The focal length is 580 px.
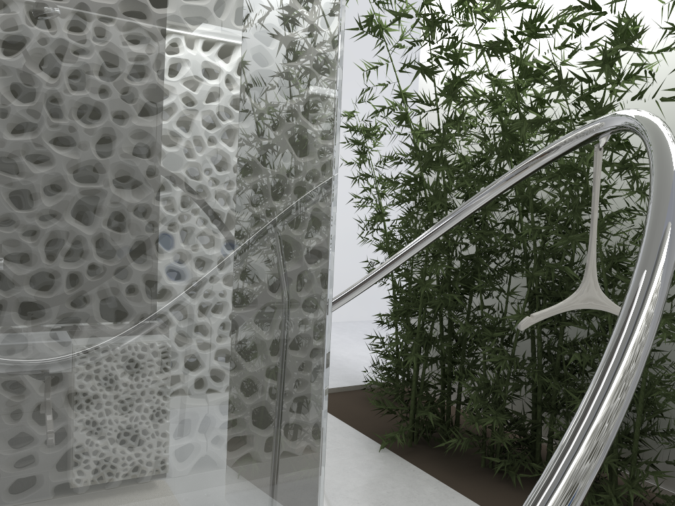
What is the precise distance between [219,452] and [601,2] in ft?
13.8

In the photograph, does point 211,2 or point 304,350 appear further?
point 304,350

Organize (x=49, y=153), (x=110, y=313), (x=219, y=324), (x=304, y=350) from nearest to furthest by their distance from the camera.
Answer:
(x=49, y=153) → (x=110, y=313) → (x=219, y=324) → (x=304, y=350)

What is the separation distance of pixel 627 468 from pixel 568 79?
7.62ft

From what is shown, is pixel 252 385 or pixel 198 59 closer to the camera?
pixel 198 59

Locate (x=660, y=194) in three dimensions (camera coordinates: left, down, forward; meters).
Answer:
(-0.61, -0.11, 1.10)

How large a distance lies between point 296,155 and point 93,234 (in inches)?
22.0

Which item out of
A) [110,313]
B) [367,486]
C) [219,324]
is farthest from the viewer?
[367,486]

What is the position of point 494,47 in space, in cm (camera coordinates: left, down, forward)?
(-90, -118, 336)

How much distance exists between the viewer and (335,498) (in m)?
3.44

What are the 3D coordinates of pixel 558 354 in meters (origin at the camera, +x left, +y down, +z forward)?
(-1.47, 0.67, 3.90)

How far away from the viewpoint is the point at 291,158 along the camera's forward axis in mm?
1587

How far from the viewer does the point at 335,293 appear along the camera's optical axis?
973cm

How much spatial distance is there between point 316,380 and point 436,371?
169 inches

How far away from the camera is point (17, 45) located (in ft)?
4.10

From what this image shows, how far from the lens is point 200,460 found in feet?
4.97

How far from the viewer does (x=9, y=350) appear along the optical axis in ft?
4.20

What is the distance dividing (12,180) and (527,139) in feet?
12.0

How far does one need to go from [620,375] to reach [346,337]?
7718mm

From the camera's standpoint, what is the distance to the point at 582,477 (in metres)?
0.76

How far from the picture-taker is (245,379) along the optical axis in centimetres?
156

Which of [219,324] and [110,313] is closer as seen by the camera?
[110,313]

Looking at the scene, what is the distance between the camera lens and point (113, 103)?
1.35 meters
